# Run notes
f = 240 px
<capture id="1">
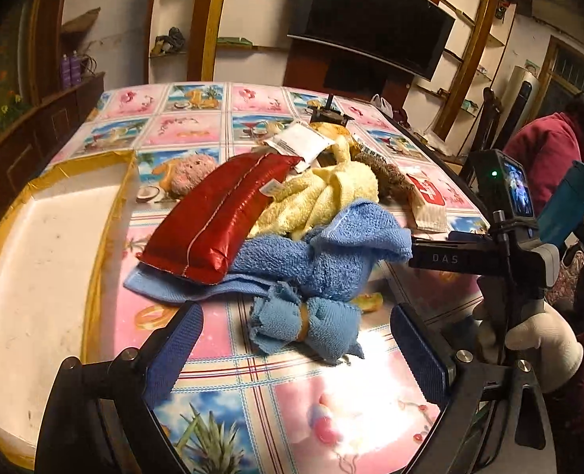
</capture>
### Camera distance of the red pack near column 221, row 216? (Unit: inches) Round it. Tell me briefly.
The red pack near column 221, row 216 sits about 7 inches away.

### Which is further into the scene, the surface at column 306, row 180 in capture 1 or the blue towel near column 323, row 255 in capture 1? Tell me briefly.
The surface at column 306, row 180 in capture 1, it's more distant.

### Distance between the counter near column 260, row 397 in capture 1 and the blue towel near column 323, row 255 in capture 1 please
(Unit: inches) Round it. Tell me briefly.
About 4 inches, straight-line.

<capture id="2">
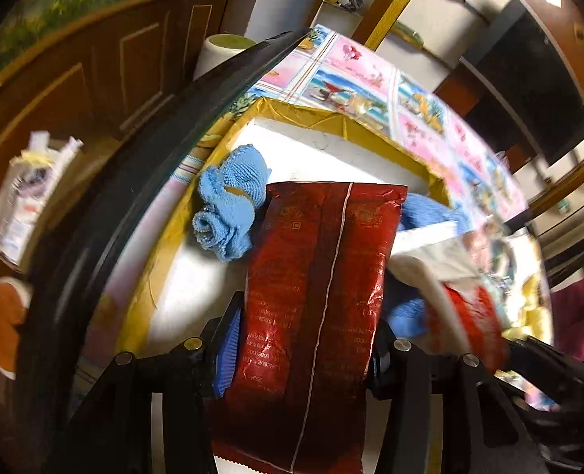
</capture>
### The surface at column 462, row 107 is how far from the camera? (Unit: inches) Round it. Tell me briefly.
The camera is 46 inches from the surface at column 462, row 107.

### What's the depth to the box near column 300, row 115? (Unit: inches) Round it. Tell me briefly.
Looks like 7 inches.

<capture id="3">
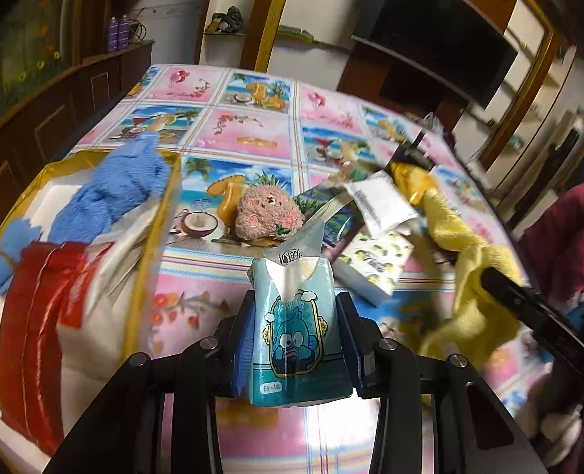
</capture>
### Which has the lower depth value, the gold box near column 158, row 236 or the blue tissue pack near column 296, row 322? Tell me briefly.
Should be the blue tissue pack.

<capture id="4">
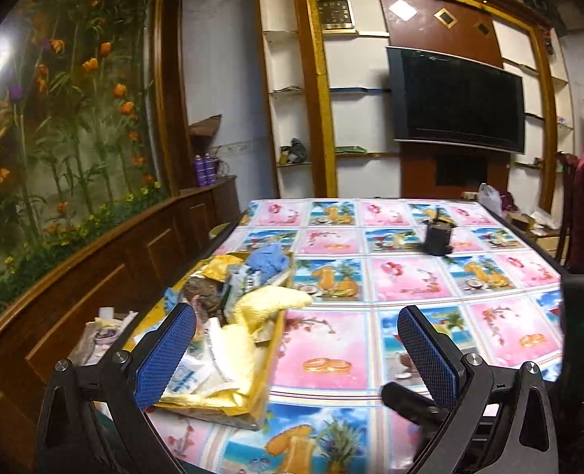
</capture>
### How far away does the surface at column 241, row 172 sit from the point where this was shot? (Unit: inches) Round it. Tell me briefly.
Depth: 72 inches.

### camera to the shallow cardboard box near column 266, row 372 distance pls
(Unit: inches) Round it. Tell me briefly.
8 inches or so.

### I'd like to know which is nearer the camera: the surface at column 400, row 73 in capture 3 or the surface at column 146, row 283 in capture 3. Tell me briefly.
It looks like the surface at column 146, row 283 in capture 3 is nearer.

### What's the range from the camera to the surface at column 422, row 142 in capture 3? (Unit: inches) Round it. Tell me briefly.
I'd estimate 19 inches.

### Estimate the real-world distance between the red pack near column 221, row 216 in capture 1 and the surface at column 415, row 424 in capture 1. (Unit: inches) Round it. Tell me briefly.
About 8 inches, straight-line.

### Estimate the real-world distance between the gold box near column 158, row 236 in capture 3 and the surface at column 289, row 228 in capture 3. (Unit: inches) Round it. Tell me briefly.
4 inches or so.

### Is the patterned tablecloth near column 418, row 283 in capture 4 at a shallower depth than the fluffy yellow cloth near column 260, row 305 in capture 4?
No.

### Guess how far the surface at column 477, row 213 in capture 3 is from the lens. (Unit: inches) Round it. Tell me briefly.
15 inches from the camera.

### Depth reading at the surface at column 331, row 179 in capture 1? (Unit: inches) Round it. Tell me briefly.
Looks like 8 inches.

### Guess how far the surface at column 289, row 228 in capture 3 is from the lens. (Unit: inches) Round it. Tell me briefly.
It's 8 inches away.

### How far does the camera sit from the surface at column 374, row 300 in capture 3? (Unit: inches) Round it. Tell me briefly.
The camera is 7 inches from the surface at column 374, row 300 in capture 3.

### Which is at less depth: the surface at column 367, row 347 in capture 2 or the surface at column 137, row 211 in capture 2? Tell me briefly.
Going with the surface at column 367, row 347 in capture 2.

